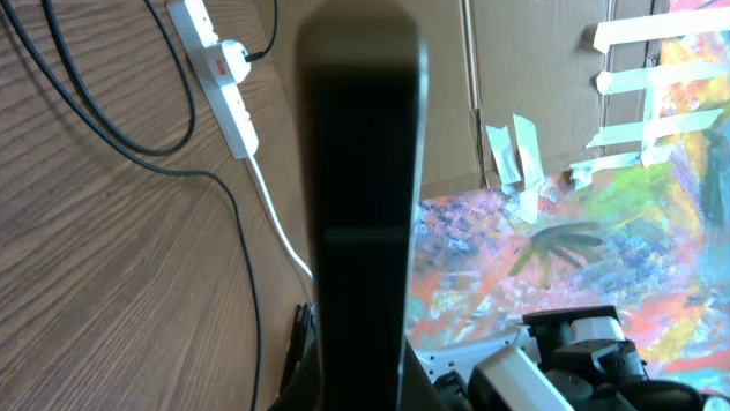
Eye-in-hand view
[INFO] the spot at (x=143, y=342) camera range (cm): 29.5
[INFO] distance from camera to the spot at (x=439, y=260) (cm): 116.0
[INFO] true distance the spot at (x=277, y=45) to the spot at (x=282, y=122) (cm): 19.2
[INFO] estimated 3D distance, the spot at (x=269, y=248) to the spot at (x=348, y=79) (cm): 58.0
[INFO] depth at the spot at (x=282, y=122) (cm): 80.8
[INFO] the spot at (x=277, y=45) depth (cm): 85.1
